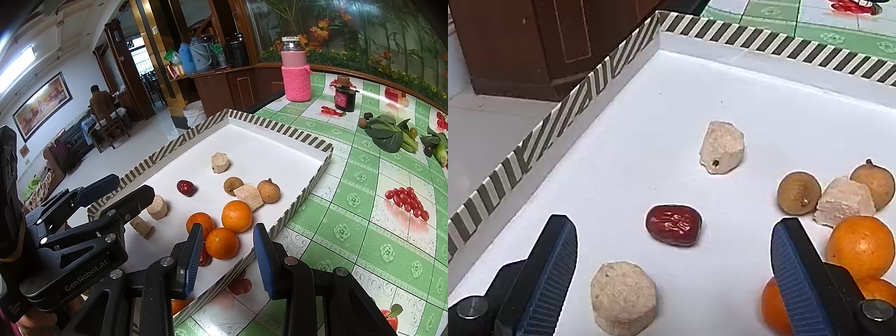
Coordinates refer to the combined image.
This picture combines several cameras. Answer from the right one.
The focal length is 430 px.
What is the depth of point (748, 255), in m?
0.207
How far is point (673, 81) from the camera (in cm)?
32.3
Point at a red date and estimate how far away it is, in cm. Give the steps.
Location: (672, 224)
Endpoints: (646, 225), (702, 225)
Size in the image = 702 − 646 = 56 px
Real size ≈ 2.8 cm
Depth = focal length × real size / size in the image = 430 × 2.8 / 56 = 21.5 cm
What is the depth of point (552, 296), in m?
0.094
